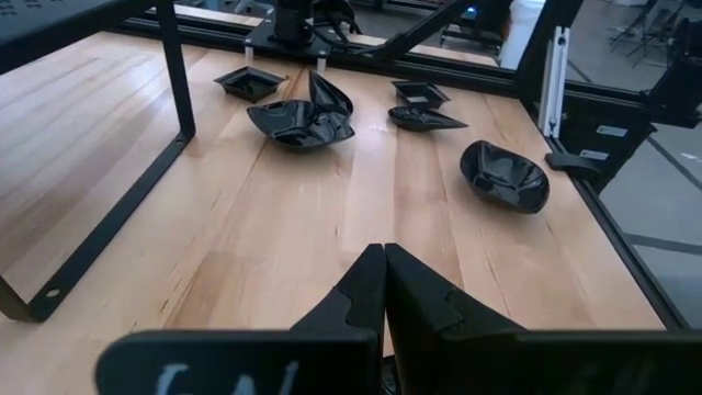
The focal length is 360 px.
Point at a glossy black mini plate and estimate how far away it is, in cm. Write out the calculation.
Position in the image: (247, 82)
Edges: (225, 75), (275, 92)
Apparent size = sqrt((275 - 225)^2 + (92 - 75)^2) = 53 px
True size: about 6.6 cm
Depth = focal length * true size / apparent size = 360 * 6.6 / 53 = 44.8 cm
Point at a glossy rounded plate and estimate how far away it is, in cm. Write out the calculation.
Position in the image: (506, 177)
Edges: (461, 159), (547, 195)
Apparent size = sqrt((547 - 461)^2 + (195 - 159)^2) = 93 px
True size: about 8.5 cm
Depth = focal length * true size / apparent size = 360 * 8.5 / 93 = 32.9 cm
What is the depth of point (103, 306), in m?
0.21
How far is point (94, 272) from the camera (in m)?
0.23
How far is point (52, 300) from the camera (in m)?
0.21
